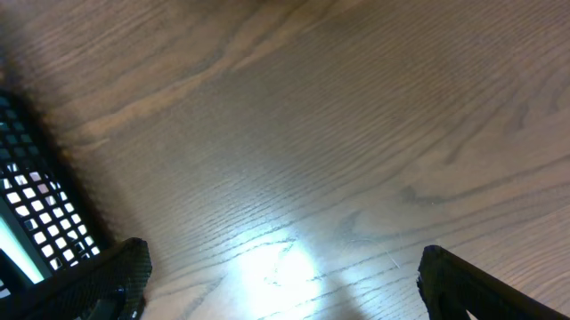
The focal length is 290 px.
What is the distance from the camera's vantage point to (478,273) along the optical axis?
0.238ft

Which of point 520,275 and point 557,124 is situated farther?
point 520,275

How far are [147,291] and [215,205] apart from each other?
124mm

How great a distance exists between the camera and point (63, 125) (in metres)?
0.28

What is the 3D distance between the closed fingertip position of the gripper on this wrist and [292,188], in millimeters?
198

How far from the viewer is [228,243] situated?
30.2cm

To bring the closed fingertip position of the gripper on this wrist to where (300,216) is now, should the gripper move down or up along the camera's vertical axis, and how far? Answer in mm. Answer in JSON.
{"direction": "down", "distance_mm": 25}

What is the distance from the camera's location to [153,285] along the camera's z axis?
31.0cm

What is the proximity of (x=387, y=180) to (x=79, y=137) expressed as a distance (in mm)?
311

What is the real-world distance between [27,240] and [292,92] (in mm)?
244

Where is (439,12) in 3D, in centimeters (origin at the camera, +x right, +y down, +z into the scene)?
(14.6, -13.6, 26.6)

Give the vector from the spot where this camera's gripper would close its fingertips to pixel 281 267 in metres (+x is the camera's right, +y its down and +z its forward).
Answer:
(0.000, 0.081, 0.212)

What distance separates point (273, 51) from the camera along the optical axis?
0.892ft

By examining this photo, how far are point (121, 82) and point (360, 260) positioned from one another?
300 mm

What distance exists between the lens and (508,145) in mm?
286

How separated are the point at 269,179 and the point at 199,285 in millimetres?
140

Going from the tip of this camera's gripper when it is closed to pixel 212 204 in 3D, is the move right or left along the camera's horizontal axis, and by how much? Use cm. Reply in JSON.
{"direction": "left", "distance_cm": 7.1}

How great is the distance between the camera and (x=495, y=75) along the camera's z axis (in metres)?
0.28

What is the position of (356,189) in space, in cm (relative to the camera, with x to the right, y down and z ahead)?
(7.5, 3.2, 29.3)

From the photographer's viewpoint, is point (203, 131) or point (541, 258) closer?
point (203, 131)

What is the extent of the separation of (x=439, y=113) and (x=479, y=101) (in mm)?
40

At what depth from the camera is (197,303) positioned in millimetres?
313

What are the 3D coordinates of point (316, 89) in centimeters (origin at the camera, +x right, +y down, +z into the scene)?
(3.3, -6.7, 27.7)

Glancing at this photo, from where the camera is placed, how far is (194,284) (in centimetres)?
31.0

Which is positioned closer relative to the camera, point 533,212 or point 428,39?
point 428,39
